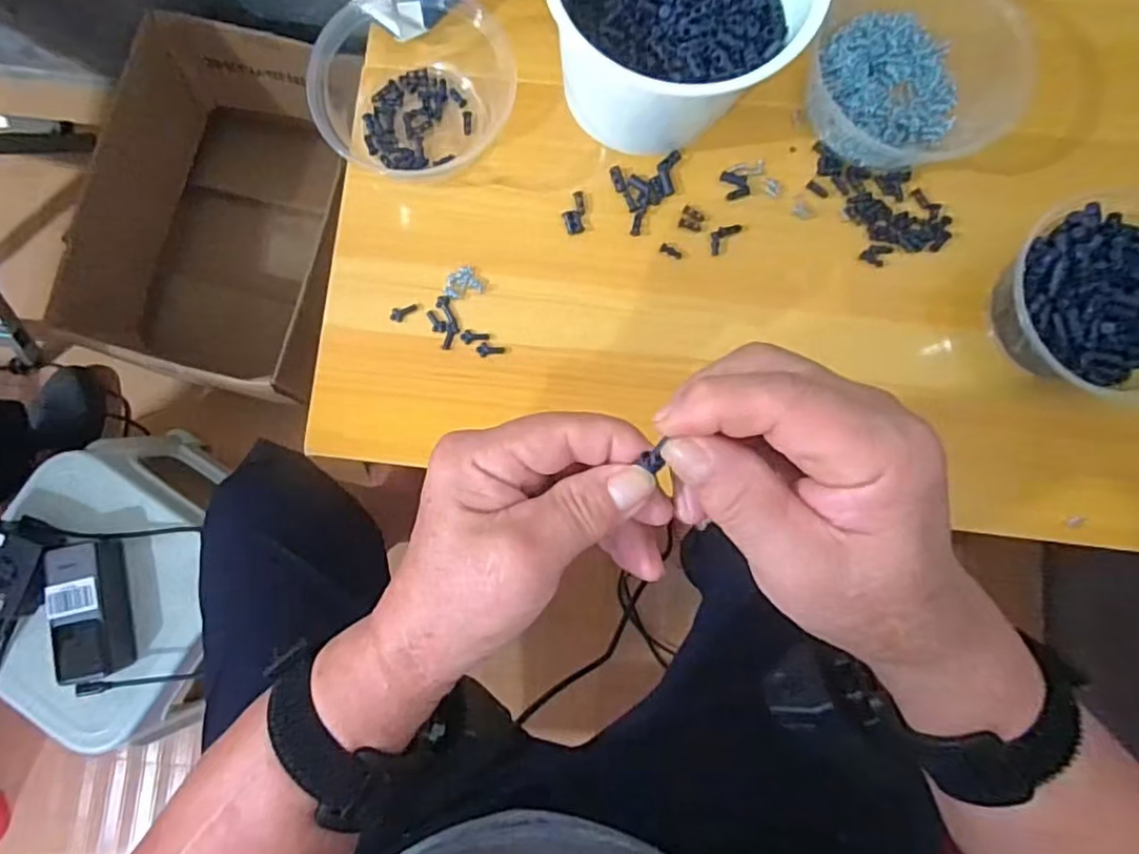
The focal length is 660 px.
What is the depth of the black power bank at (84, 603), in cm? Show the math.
Edges: (77, 540), (99, 682)
Actual size ≈ 14.6 cm
Apparent size = √((99 - 77)² + (682 - 540)²) = 144 px
Distance from the camera = focal length · actual size / apparent size = 660 · 14.6 / 144 = 66.9 cm
